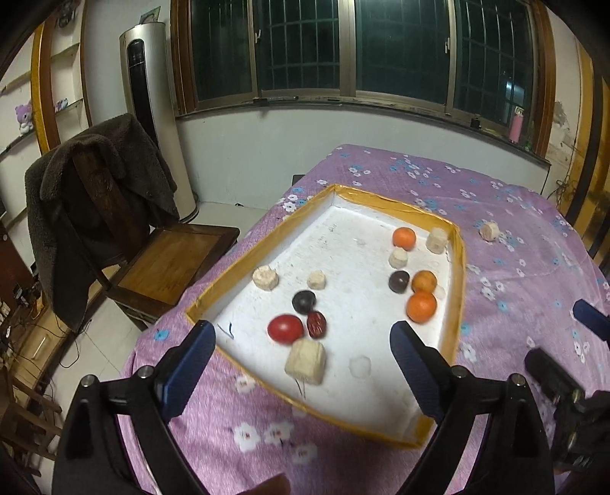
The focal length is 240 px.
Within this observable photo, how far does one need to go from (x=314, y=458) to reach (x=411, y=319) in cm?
16.8

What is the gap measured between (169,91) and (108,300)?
1.496 meters

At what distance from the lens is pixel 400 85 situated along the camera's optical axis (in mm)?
1023

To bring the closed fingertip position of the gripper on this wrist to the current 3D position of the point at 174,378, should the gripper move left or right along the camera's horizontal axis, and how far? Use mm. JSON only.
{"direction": "left", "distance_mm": 45}

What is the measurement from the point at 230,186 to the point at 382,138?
3.942 feet

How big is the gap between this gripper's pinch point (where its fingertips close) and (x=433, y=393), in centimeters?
8.3

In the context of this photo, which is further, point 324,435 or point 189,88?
point 189,88

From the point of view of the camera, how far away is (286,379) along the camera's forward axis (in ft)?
0.605

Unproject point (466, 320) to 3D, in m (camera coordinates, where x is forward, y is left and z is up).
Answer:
(0.219, -0.191, -0.074)

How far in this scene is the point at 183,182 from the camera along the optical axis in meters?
1.614

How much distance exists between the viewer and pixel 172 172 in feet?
4.832

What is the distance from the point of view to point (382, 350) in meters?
0.204

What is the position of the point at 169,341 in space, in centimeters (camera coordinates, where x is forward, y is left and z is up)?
(19.7, 13.3, -8.4)

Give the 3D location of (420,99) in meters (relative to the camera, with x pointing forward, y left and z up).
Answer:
(1.011, -0.685, 0.918)

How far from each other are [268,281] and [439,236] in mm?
239

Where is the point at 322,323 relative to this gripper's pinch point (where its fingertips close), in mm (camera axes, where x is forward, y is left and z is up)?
(84, -19, -27)

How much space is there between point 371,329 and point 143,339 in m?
0.241

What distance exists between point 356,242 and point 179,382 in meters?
0.288

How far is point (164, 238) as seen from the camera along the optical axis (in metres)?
0.806

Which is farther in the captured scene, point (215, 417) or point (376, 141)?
point (376, 141)

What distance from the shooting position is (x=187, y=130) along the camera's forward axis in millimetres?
1519

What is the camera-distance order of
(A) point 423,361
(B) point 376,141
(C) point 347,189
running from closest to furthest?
(A) point 423,361 → (C) point 347,189 → (B) point 376,141

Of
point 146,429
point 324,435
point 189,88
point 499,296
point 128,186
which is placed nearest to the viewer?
point 146,429

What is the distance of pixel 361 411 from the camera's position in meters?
0.161

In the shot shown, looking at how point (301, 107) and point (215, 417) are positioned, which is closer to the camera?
point (215, 417)

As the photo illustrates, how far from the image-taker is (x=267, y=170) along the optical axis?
1561 millimetres

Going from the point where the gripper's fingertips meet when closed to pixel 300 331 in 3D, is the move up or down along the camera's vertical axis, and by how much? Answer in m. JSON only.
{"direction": "down", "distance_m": 0.030}
